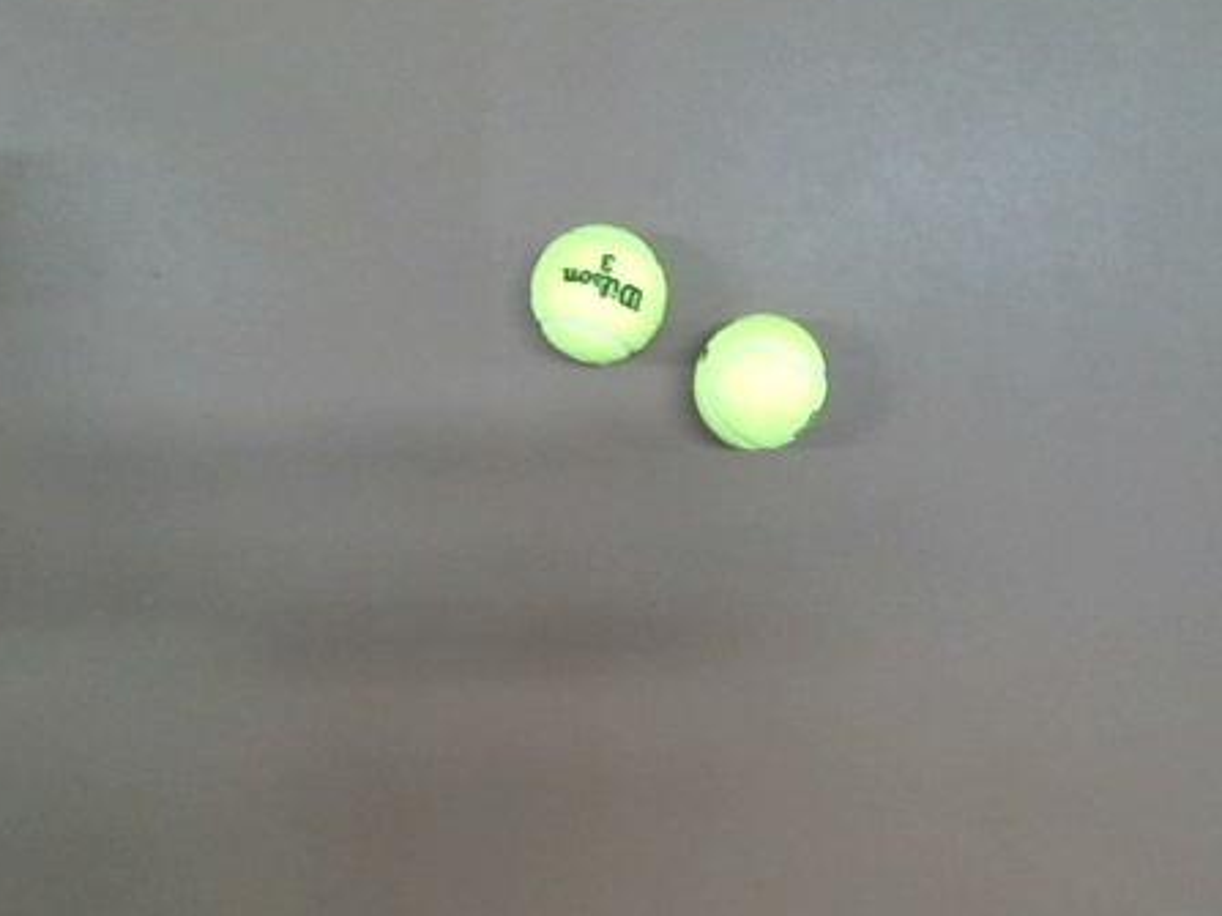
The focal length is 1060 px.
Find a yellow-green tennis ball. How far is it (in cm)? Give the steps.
Location: (600, 296)
Edges: (598, 225), (598, 362)
Size in pixels = 362 − 225 = 137 px
Actual size ≈ 6.5 cm
Depth = focal length × actual size ÷ size in pixels = 1060 × 6.5 ÷ 137 = 50.3 cm
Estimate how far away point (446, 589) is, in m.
0.62
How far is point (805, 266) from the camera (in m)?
0.56
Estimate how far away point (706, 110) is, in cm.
54.1
